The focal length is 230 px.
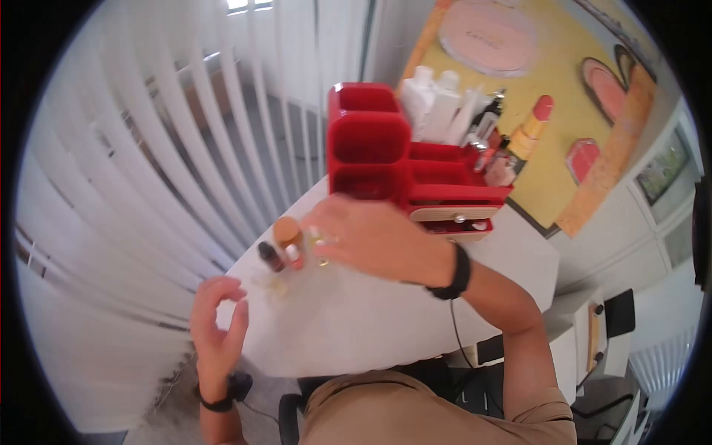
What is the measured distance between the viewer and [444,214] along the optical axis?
1.306 ft

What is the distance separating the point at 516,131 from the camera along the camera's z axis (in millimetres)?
635

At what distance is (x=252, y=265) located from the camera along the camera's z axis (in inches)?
16.14

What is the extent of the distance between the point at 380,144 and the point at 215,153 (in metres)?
0.510

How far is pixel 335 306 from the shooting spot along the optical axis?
1.343ft

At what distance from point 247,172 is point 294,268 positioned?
48.7 centimetres

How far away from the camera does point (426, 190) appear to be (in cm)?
35.4

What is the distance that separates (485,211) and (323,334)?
15.52 inches

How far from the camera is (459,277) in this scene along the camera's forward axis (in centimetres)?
23.4

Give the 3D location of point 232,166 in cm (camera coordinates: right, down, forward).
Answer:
(-42.2, -21.4, 61.9)

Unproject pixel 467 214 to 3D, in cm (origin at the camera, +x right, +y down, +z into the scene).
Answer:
(20.0, -3.6, 40.9)

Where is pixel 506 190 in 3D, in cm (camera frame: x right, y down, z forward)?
(27.7, -8.3, 37.7)

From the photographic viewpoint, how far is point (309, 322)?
388 millimetres

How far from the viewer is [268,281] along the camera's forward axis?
1.312ft

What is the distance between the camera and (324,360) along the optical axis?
1.216 feet

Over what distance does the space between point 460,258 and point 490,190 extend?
0.713 ft
